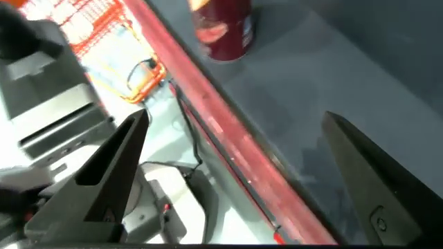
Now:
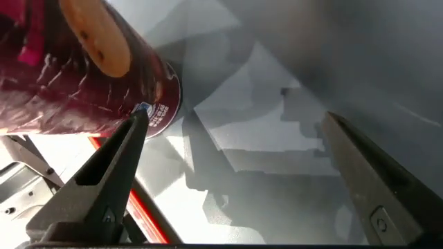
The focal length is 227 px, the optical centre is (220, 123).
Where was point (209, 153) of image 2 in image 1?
[259, 59]
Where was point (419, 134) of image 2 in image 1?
[405, 45]
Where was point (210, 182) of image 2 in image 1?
[260, 76]
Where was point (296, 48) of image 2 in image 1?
out of view
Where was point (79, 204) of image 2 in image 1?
on the gripper
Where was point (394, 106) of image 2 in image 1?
[388, 29]
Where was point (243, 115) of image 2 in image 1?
[284, 36]
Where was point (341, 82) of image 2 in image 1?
[351, 16]
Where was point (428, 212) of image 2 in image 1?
on the gripper
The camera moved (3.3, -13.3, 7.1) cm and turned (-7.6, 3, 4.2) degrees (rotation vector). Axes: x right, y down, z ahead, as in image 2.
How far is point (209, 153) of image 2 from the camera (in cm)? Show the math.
Same point in image 1: (259, 59)
Lens distortion: small
Corrected for the turn = (259, 59) rotated by (7.6, -3, -4.2) degrees = (242, 23)
Disparity in y = 23 - 153 = -130 px
Pixels from centre = 23 - 123 = -100 px
Depth = (focal length × move down - pixels from centre × move ahead) / disparity = (227 × (-13.3) - (-100) × 7.1) / (-130) = (-3019.1 - (-710)) / (-130) = -2309.1 / (-130) = 17.8 cm
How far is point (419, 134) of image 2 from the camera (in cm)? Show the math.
Same point in image 1: (405, 45)
Lens distortion: small
Corrected for the turn = (405, 45) rotated by (7.6, -3, -4.2) degrees = (389, 0)
Disparity in y = 0 - 134 = -134 px
Pixels from centre = 0 - 123 = -123 px
Depth = (focal length × move down - pixels from centre × move ahead) / disparity = (227 × (-13.3) - (-123) × 7.1) / (-134) = (-3019.1 - (-873.3)) / (-134) = -2145.8 / (-134) = 16.0 cm
